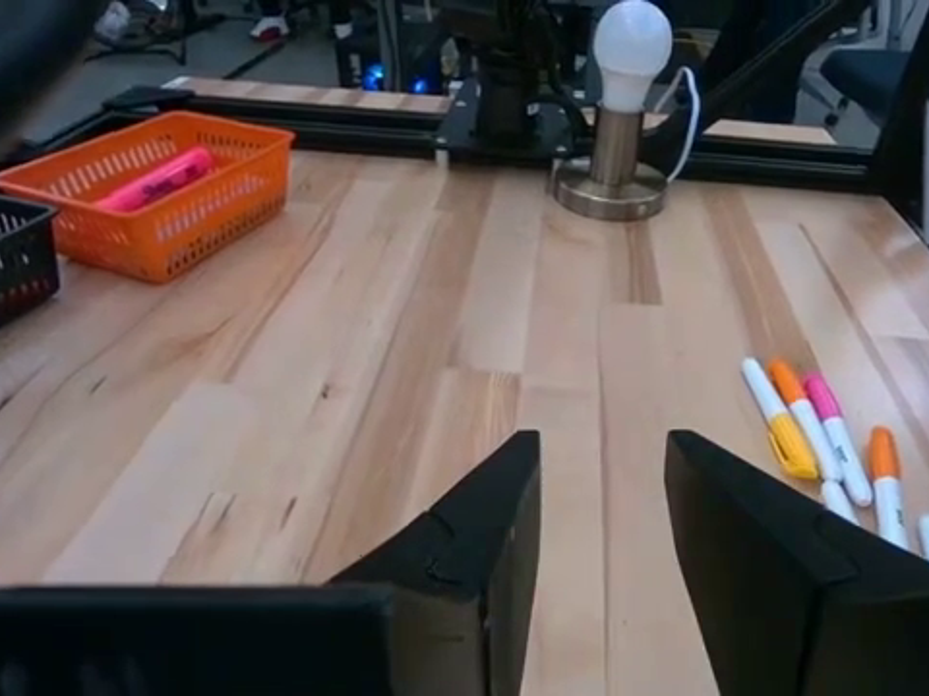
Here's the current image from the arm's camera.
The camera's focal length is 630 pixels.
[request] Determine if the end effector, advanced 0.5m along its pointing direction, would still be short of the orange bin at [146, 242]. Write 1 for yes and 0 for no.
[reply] 0
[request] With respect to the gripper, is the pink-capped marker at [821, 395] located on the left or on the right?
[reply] Right
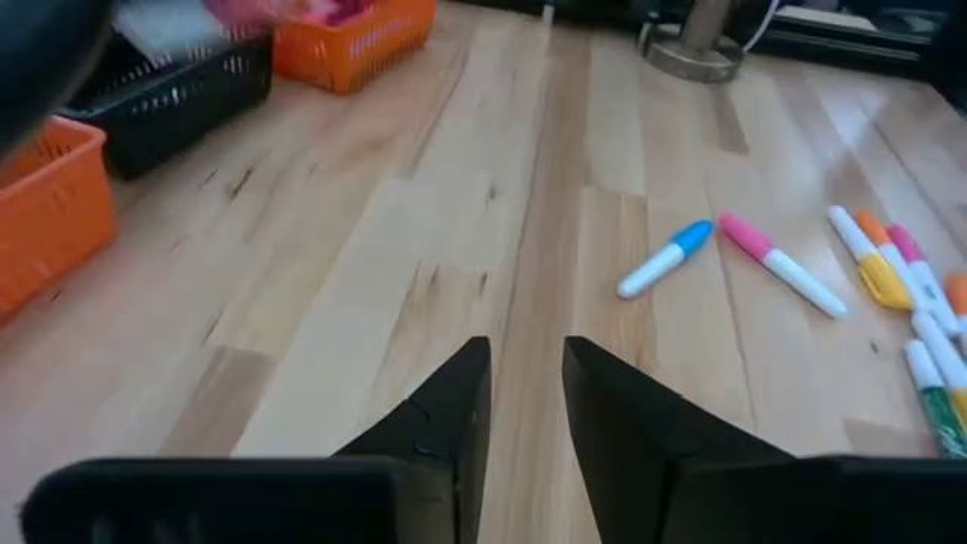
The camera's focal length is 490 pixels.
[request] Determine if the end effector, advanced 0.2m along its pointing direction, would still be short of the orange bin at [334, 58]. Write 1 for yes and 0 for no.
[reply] 1
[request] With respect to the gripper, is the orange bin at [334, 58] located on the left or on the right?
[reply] Left
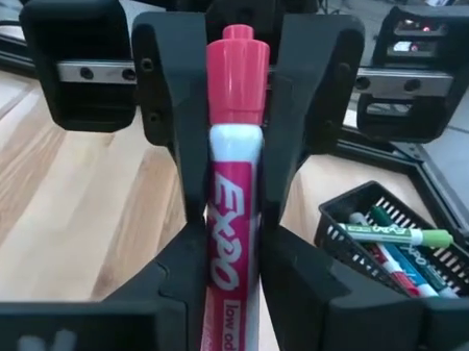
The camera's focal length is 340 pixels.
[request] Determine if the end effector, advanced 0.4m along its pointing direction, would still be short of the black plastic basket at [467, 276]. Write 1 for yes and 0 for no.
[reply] 0
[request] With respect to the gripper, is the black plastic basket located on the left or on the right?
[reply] Right
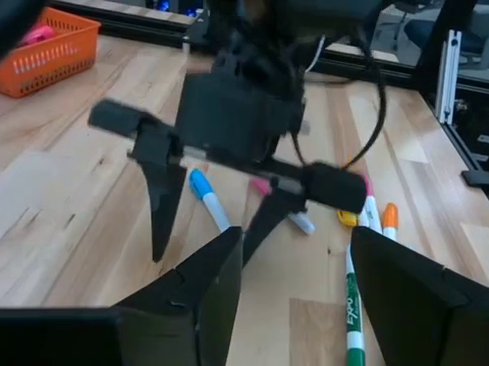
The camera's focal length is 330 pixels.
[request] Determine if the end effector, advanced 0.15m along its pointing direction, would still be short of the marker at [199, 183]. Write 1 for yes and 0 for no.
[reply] 1
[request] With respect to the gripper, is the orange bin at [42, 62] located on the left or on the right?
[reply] Left
